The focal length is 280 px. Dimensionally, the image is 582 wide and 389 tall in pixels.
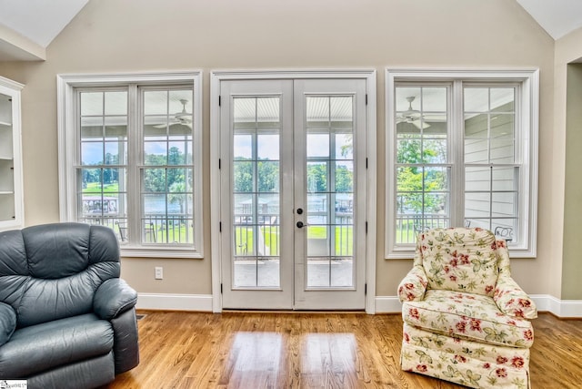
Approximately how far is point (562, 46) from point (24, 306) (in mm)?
5019

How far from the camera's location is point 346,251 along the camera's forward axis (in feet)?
9.35

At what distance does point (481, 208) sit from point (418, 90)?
140cm

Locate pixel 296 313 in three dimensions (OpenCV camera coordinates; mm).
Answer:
(60, 1205, 2809)

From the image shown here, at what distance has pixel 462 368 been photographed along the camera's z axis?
180cm

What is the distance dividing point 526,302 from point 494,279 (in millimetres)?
428

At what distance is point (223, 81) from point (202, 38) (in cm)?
48

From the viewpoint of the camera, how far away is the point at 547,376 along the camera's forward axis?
1892mm

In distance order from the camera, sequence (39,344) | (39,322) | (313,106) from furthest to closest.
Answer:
(313,106) > (39,322) > (39,344)

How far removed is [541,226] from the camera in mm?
2830

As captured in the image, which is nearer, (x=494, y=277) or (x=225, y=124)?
(x=494, y=277)

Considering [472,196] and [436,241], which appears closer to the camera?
[436,241]

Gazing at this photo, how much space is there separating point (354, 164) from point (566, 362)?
2.21 meters

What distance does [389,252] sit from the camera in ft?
9.26

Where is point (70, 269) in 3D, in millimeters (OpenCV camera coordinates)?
(-1646, 557, 2072)

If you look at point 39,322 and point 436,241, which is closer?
point 39,322

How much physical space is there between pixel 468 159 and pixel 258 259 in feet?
8.00

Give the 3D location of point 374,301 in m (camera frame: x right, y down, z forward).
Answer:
(0.84, 1.09, 2.81)

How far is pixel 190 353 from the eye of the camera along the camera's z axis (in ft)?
7.11

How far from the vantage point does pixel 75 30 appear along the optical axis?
2871 mm

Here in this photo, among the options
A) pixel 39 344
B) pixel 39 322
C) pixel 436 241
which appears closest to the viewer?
pixel 39 344

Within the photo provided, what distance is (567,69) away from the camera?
2676 millimetres

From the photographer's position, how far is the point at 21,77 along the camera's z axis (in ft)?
9.57
